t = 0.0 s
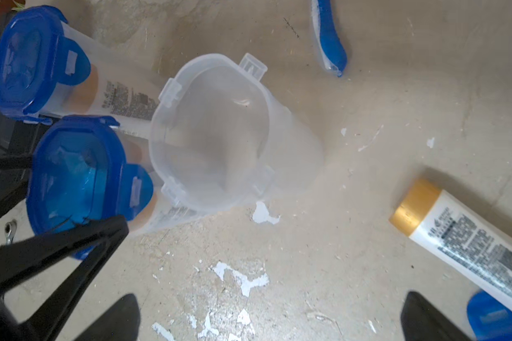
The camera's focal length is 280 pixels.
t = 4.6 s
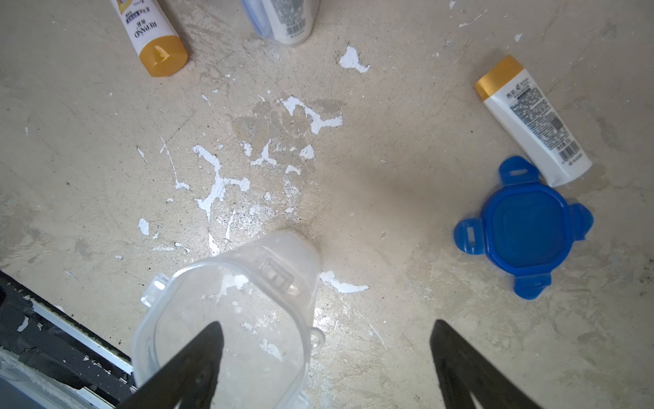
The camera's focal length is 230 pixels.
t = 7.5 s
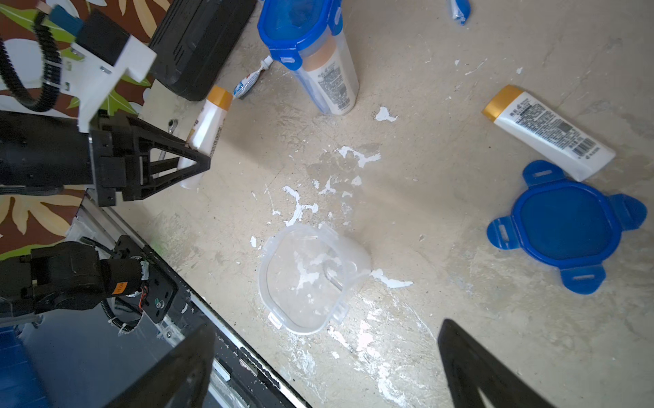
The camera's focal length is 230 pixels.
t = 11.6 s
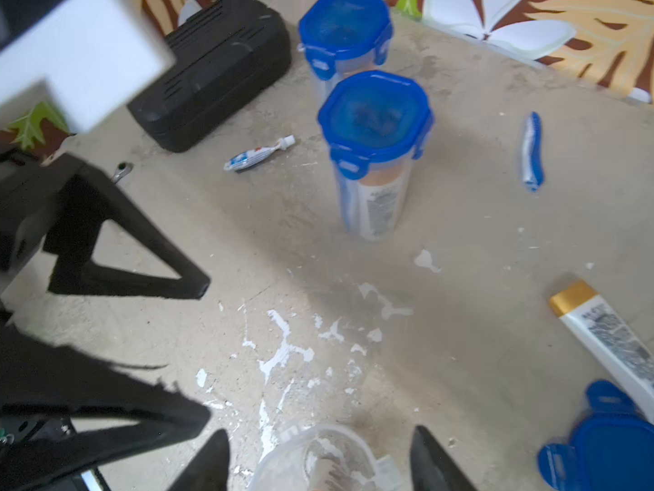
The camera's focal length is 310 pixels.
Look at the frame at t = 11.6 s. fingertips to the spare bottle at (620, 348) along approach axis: 149 millimetres.
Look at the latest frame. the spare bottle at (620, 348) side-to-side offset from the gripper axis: Right: 260 millimetres.
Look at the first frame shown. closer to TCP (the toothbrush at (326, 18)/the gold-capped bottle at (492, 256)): The gold-capped bottle.
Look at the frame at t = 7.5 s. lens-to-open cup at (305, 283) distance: 334 millimetres.
